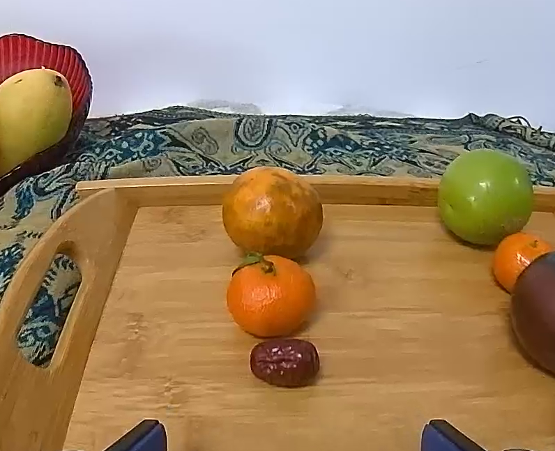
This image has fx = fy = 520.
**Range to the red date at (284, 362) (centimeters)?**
about 20.5 cm

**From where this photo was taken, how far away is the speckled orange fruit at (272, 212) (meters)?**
about 0.261 m

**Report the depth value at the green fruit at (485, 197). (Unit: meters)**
about 0.282 m

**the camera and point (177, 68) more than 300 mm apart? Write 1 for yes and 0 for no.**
1

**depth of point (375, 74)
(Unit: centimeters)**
about 64.0 cm

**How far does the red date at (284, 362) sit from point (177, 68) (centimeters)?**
about 51.0 cm

